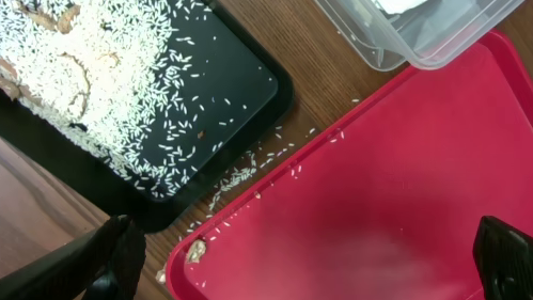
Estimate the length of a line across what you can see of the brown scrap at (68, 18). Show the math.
True span ~ 2.6 cm
Endpoints: (61, 33), (75, 5)
Span in pixels = sqrt((75 - 61)**2 + (33 - 5)**2) = 31 px
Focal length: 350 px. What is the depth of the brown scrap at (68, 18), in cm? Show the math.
Distance from the camera = focal length * true span / span in pixels = 350 * 2.6 / 31 = 29.4 cm
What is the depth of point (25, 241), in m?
0.319
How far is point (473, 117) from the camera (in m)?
0.362
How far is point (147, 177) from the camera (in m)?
0.320
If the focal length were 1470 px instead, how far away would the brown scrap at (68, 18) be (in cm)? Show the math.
Distance from the camera = focal length * true span / span in pixels = 1470 * 2.6 / 31 = 123.3 cm
